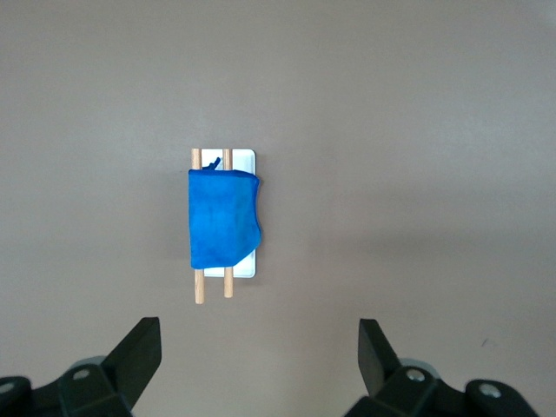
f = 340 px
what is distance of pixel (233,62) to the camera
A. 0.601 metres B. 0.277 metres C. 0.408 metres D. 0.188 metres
A. 0.601 metres
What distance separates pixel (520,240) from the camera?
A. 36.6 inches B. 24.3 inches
B. 24.3 inches
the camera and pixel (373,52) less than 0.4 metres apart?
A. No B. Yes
A. No
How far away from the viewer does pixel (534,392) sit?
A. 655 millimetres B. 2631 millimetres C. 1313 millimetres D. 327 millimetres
A. 655 millimetres
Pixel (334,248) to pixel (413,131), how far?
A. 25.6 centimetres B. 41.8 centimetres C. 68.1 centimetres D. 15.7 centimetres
A. 25.6 centimetres
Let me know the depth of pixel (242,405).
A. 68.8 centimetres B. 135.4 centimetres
A. 68.8 centimetres
